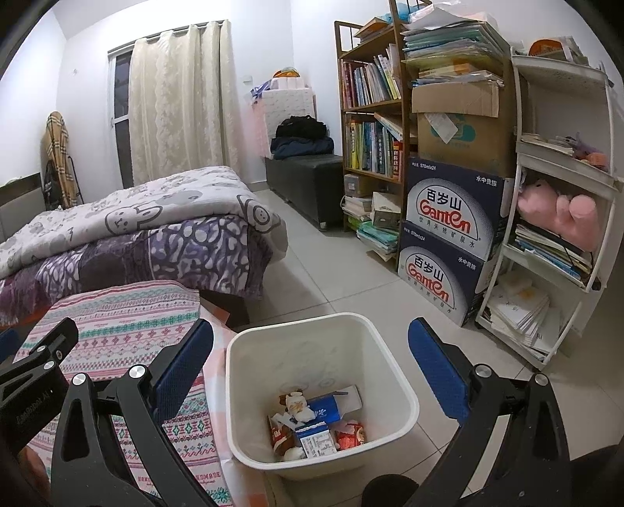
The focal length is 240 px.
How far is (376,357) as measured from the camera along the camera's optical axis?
33.1cm

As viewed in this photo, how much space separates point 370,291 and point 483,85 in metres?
0.776

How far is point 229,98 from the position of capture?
2015 millimetres

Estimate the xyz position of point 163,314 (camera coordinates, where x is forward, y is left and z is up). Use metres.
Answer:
(0.395, 0.291, -0.115)

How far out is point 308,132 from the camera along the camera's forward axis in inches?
70.76

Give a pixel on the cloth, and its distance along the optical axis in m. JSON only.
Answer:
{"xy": [117, 324], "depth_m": 0.344}

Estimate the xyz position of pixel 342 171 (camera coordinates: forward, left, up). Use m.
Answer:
(1.231, -0.160, 0.446)

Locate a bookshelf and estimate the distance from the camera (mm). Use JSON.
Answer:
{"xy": [374, 117], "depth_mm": 885}

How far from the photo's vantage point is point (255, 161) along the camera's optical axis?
95.62 inches

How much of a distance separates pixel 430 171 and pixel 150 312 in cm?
83.9

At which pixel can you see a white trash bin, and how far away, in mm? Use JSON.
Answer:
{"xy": [394, 374], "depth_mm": 276}

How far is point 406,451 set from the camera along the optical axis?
355 millimetres

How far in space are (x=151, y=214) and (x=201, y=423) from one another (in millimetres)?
566

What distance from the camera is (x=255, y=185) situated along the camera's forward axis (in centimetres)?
251.4

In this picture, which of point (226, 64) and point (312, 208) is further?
point (226, 64)

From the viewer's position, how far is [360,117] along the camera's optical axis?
3.315 ft

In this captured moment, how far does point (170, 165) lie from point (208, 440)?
2.644 m

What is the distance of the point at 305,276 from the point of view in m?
0.990

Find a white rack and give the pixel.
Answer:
(563, 165)

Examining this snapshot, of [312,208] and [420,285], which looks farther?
[312,208]

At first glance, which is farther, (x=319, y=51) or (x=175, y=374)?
(x=319, y=51)
